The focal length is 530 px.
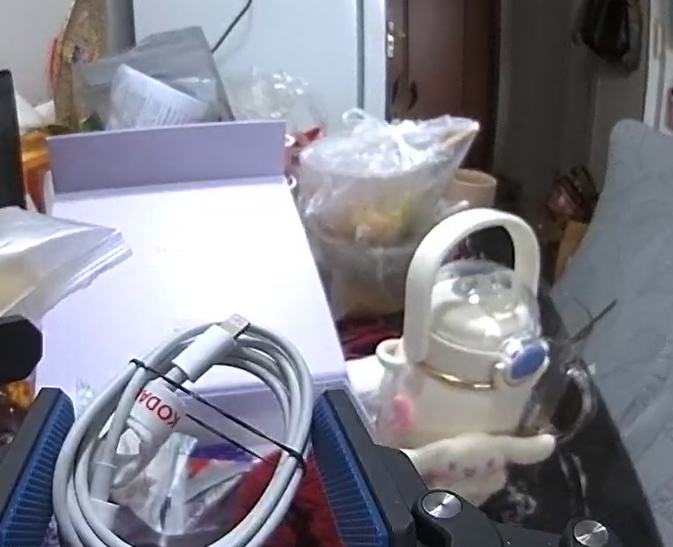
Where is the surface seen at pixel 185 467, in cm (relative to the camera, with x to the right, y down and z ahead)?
(-9.0, 12.4, 31.3)

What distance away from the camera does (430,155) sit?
49.7 cm

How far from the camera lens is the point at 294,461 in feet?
0.379

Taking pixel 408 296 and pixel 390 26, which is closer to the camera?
pixel 408 296

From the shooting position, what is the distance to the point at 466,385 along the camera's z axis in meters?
0.285

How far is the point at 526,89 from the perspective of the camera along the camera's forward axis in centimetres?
325.8

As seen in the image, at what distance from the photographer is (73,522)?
3.53 inches

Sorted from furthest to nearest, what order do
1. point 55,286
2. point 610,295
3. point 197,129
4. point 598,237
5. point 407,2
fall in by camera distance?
point 407,2 → point 598,237 → point 610,295 → point 197,129 → point 55,286

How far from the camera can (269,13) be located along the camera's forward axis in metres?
0.934

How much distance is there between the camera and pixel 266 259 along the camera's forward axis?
0.436 m

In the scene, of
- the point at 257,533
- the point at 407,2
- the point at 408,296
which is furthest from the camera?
the point at 407,2

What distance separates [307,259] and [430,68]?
3.608 meters

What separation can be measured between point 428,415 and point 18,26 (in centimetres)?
79.7

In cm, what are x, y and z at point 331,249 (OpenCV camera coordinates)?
(-0.5, -2.4, 52.8)

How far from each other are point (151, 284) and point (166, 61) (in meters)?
0.320

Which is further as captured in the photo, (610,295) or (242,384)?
(610,295)

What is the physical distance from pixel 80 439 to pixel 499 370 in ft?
0.726

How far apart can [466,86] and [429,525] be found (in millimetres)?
3995

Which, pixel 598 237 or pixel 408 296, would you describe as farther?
pixel 598 237

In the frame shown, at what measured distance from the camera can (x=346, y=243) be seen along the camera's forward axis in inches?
20.63

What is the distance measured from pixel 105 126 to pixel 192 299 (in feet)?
1.091

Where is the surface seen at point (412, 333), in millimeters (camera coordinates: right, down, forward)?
(43, 32, 291)

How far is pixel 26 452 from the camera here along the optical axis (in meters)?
0.081
